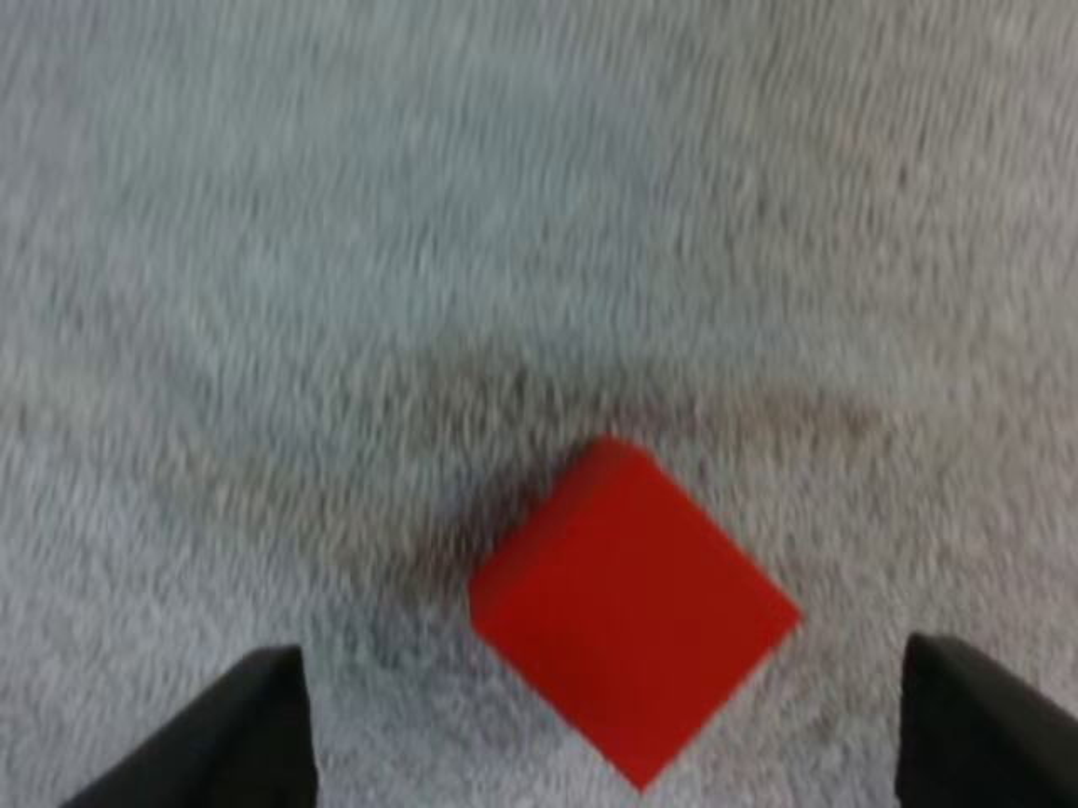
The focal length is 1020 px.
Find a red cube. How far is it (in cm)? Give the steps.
Location: (619, 601)
Edges: (532, 515), (723, 700)
Size in pixels = sqrt((723 - 532)^2 + (700 - 515)^2) = 266 px
Real size: about 4.6 cm
Distance = focal length * real size / size in pixels = 1020 * 4.6 / 266 = 17.6 cm
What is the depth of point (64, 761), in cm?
18.8
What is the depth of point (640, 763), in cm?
16.5
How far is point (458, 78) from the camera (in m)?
0.183
